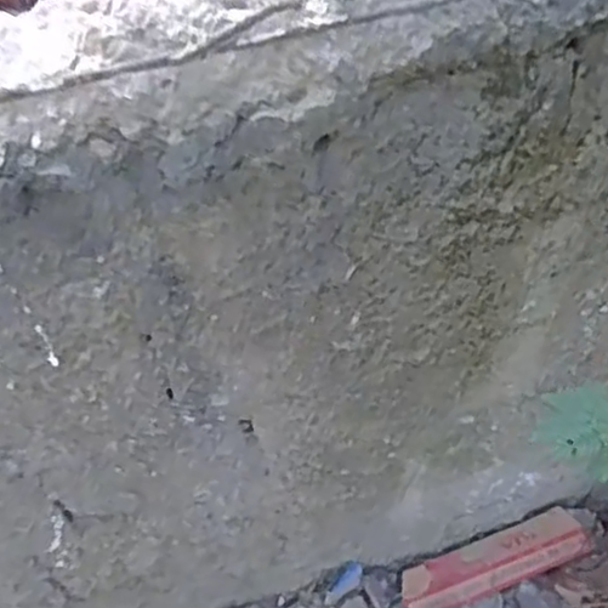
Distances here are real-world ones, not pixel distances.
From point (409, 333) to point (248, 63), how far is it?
1.346 ft

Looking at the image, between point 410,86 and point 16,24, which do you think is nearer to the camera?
point 16,24

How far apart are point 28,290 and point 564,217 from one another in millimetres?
525

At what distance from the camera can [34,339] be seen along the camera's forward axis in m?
0.77

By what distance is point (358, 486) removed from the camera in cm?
120.4

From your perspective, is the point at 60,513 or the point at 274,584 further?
the point at 274,584

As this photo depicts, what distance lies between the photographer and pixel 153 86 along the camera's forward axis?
1.949 feet

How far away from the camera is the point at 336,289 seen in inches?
32.67

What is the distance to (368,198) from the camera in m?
0.75

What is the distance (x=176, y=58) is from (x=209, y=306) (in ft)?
0.90

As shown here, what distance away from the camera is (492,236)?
827 mm

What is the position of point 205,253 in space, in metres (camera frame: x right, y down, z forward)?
(-0.085, -0.042, 0.749)

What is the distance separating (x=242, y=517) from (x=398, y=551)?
445 mm

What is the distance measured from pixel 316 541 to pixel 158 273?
0.72 m

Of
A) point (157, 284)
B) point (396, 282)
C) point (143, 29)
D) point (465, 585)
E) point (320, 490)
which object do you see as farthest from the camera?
point (465, 585)

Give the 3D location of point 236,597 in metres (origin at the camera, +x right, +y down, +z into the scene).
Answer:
(-0.122, 0.527, 1.408)

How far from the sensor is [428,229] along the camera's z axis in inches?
31.53

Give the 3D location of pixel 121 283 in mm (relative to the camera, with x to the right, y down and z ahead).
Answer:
(-156, -14, 740)

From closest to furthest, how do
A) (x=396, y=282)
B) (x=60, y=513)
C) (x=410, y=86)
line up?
(x=410, y=86)
(x=396, y=282)
(x=60, y=513)

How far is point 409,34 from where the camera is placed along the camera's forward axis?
24.31 inches

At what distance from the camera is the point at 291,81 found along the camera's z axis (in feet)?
2.05

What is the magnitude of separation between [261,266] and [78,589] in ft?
2.20

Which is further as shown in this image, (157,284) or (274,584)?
(274,584)
